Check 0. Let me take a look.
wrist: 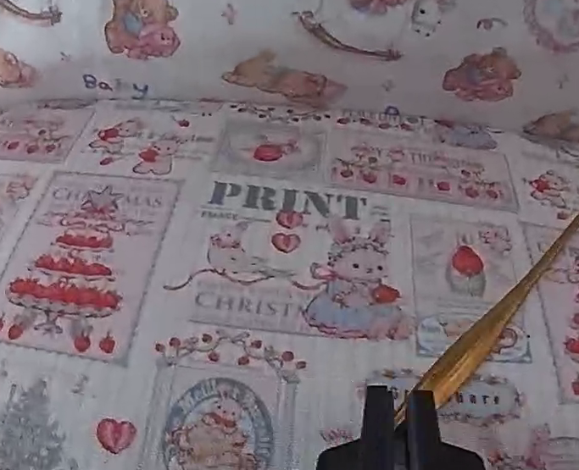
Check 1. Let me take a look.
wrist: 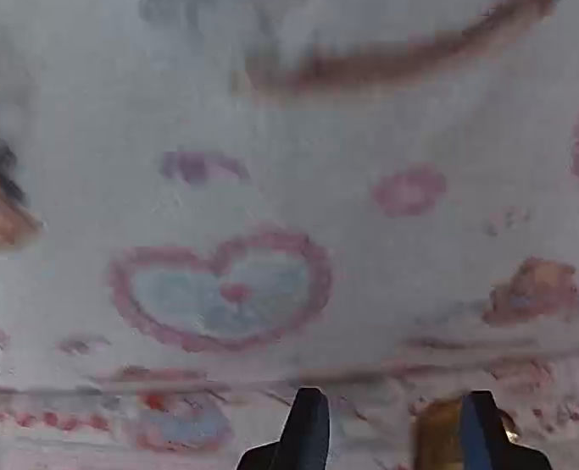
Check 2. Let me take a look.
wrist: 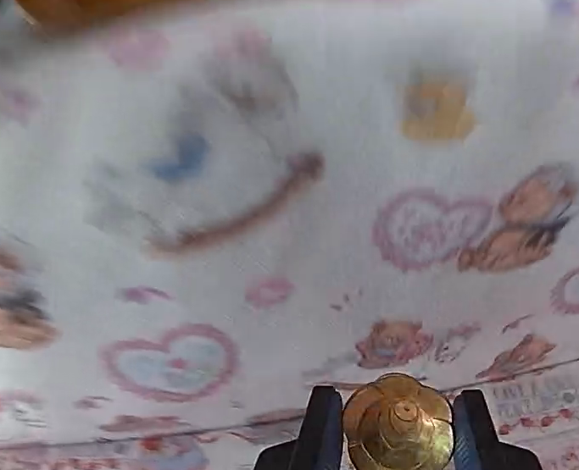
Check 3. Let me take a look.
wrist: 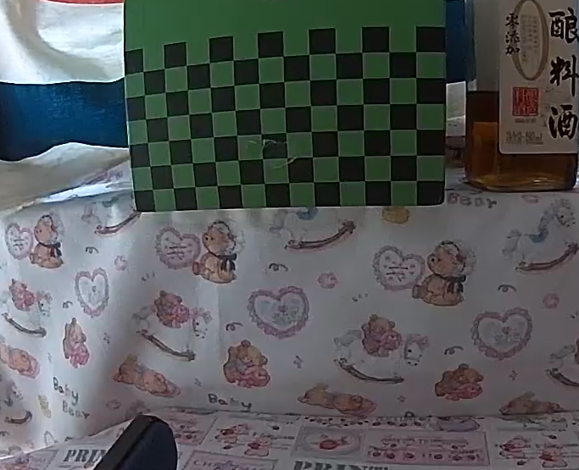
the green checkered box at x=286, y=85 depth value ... 26.0 cm
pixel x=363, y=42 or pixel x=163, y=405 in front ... pixel x=363, y=42
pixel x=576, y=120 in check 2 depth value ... 10.1 cm
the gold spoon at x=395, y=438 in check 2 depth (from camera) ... 11.2 cm
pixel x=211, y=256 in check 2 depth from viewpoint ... 11.8 cm
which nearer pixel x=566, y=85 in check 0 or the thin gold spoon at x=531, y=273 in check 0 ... the thin gold spoon at x=531, y=273 in check 0
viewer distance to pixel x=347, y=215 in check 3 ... 29.4 cm
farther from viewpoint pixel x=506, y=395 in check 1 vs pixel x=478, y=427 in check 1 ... pixel x=506, y=395 in check 1
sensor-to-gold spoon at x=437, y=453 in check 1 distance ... 12.6 cm
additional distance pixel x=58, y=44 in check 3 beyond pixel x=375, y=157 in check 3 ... 7.8 cm
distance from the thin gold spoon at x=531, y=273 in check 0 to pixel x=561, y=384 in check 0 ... 4.3 cm
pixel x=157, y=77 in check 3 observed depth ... 27.2 cm
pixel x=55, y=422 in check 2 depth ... 15.8 cm
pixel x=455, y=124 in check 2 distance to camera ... 10.2 cm
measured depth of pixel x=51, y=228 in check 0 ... 16.8 cm
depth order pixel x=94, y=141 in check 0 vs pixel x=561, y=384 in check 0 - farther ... pixel x=94, y=141 in check 0
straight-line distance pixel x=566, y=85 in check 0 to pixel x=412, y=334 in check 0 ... 12.8 cm
